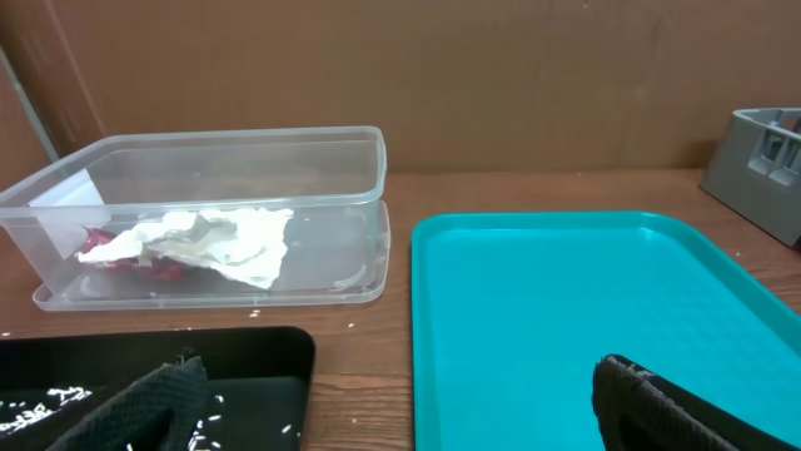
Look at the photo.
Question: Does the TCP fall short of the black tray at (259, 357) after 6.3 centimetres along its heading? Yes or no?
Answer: yes

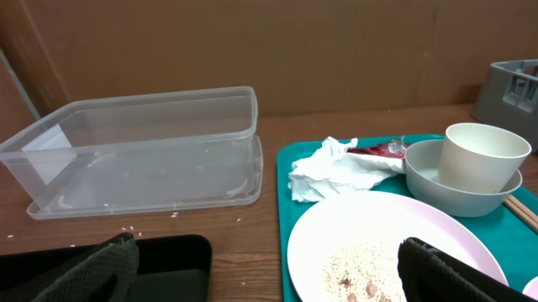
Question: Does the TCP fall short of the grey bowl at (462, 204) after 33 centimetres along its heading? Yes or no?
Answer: no

